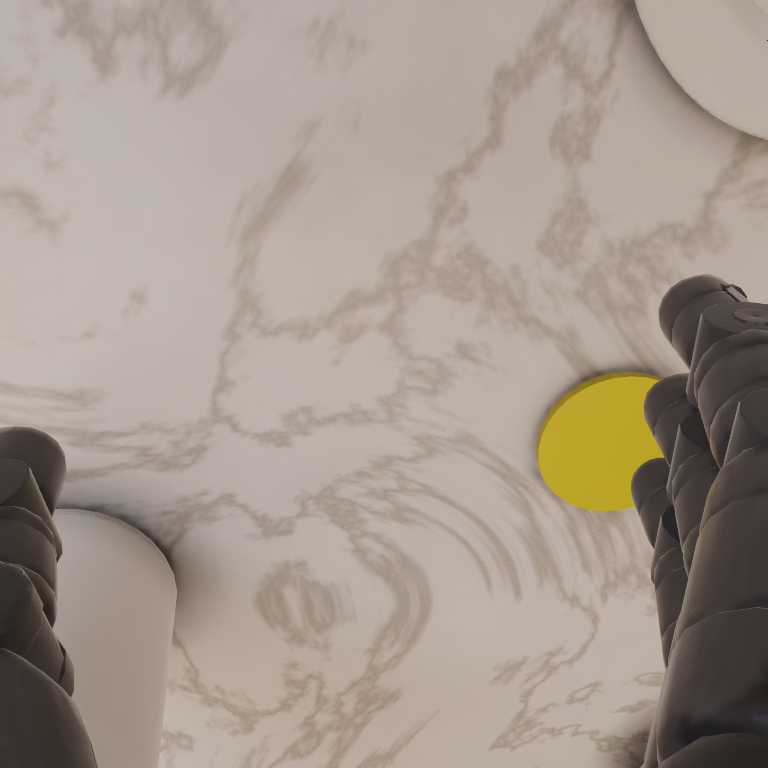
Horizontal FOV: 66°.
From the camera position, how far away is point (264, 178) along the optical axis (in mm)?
331

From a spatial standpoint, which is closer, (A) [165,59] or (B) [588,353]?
(A) [165,59]

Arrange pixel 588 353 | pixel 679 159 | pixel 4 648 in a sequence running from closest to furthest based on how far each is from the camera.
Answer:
pixel 4 648, pixel 679 159, pixel 588 353

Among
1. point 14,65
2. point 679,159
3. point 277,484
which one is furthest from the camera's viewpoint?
point 277,484

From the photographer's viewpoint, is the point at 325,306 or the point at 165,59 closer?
the point at 165,59

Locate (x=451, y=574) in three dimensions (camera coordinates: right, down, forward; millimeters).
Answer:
(55, 154, 479)

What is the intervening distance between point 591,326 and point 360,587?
273 mm

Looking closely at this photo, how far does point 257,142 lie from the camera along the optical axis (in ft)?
1.055

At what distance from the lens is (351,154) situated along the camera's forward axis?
0.327 meters

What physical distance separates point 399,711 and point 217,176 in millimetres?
495

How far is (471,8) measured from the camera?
11.71 inches

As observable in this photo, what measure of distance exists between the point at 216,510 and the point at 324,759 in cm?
32.5

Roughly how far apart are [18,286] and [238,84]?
0.178m

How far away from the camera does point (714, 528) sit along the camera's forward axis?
0.205 ft

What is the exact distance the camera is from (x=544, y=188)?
34.0 cm

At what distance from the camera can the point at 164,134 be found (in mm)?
318

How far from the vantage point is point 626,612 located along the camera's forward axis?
1.670ft

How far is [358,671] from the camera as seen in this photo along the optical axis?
0.529 meters

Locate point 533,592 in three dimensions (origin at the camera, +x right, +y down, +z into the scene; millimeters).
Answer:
(125, 174, 492)

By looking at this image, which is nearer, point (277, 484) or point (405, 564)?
point (277, 484)

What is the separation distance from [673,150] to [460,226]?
126 millimetres

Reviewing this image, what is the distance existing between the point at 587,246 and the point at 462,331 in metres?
0.091

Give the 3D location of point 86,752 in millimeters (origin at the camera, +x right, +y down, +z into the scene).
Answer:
(-36, 44, 71)
